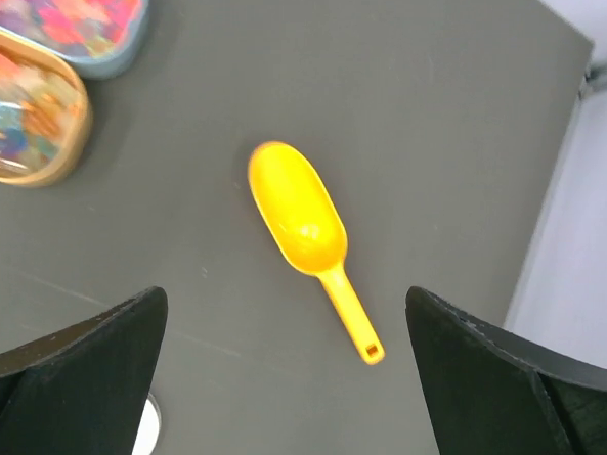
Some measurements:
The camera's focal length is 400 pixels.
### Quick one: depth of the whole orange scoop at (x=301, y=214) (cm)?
From where the picture was taken, the whole orange scoop at (x=301, y=214) is about 34.6 cm away.

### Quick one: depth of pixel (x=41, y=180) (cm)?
From where the picture was taken, pixel (x=41, y=180) is about 29.8 cm away.

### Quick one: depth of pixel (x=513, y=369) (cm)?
From where the picture was taken, pixel (x=513, y=369) is about 7.8 cm away.

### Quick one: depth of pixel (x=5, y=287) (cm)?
From where the picture was taken, pixel (x=5, y=287) is about 31.4 cm away.

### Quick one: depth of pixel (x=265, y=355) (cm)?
From where the picture was taken, pixel (x=265, y=355) is about 37.9 cm away.

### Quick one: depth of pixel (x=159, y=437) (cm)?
From where the picture was taken, pixel (x=159, y=437) is about 34.5 cm away.

